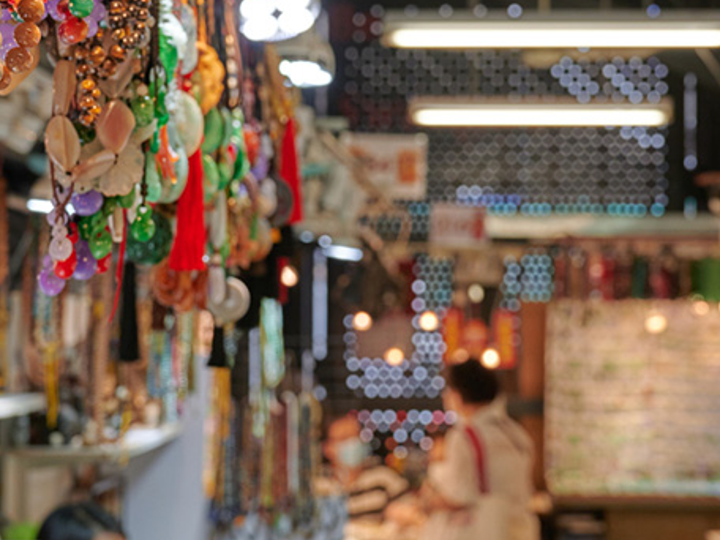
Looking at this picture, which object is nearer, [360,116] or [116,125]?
[116,125]

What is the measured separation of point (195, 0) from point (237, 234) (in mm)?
669

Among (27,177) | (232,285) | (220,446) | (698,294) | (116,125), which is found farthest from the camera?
(698,294)

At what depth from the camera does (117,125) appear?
189cm

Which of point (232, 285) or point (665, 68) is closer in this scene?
point (232, 285)

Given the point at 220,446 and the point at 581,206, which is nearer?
the point at 220,446

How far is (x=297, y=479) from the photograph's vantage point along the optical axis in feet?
22.2

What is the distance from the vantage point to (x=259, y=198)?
3198mm

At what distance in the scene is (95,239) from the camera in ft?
6.15

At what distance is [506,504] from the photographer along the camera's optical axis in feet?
24.1

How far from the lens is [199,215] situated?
2.46m

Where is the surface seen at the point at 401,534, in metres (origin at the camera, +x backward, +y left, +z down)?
(-8.06, -0.22, 1.40)

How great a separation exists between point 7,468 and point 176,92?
8.81 feet

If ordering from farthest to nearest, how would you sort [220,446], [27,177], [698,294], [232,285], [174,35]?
[698,294]
[220,446]
[27,177]
[232,285]
[174,35]

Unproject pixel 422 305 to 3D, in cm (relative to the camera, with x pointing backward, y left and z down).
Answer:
(-1117, -46, 26)

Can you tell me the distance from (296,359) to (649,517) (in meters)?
4.38

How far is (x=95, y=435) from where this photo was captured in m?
4.94

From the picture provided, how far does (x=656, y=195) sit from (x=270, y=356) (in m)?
5.81

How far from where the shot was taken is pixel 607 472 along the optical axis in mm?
11204

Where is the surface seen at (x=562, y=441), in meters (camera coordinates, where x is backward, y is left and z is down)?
(-11.16, -1.49, 1.26)

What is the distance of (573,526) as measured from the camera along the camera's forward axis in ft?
34.8

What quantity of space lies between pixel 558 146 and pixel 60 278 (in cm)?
967

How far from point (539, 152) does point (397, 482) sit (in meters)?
3.32
